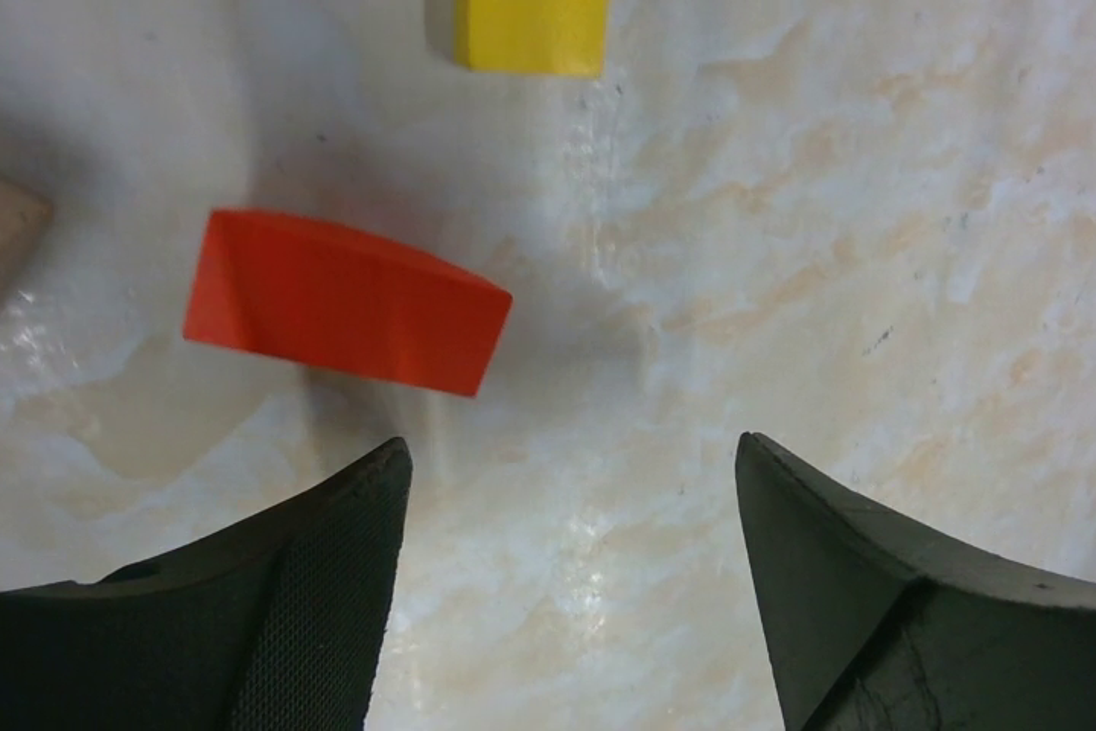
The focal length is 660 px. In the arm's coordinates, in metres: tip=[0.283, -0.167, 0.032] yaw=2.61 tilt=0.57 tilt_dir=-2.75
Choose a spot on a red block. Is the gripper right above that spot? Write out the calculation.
Red block: at (321, 296)
Going straight down, the gripper lands at: (550, 413)
Offset right in the image ≈ -0.049 m
Offset up in the image ≈ 0.043 m
Image right, in the arm's axes = (cos(yaw), sin(yaw)) = (cos(2.61), sin(2.61)) = (-0.862, 0.507)
Image up, in the arm's axes = (-sin(yaw), cos(yaw)) = (-0.507, -0.862)
Move = offset right × image right + offset up × image up = -0.049 × (-0.862, 0.507) + 0.043 × (-0.507, -0.862) = (0.020, -0.062) m
New position = tip + move = (0.283, -0.167) + (0.020, -0.062) = (0.303, -0.229) m
Length of the move = √(0.020² + (-0.062)²) = 0.065 m
Lined up (within 0.02 m)? 0.065 ≥ 0.02, so no
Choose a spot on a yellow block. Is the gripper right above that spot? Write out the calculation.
Yellow block: at (524, 37)
Going straight down, the gripper lands at: (550, 413)
Offset right in the image ≈ -0.010 m
Offset up in the image ≈ 0.084 m
Image right, in the arm's axes = (cos(yaw), sin(yaw)) = (cos(2.61), sin(2.61)) = (-0.862, 0.507)
Image up, in the arm's axes = (-sin(yaw), cos(yaw)) = (-0.507, -0.862)
Move = offset right × image right + offset up × image up = -0.010 × (-0.862, 0.507) + 0.084 × (-0.507, -0.862) = (-0.034, -0.077) m
New position = tip + move = (0.283, -0.167) + (-0.034, -0.077) = (0.249, -0.244) m
Length of the move = √((-0.034)² + (-0.077)²) = 0.084 m
Lined up (within 0.02 m)? 0.084 ≥ 0.02, so no
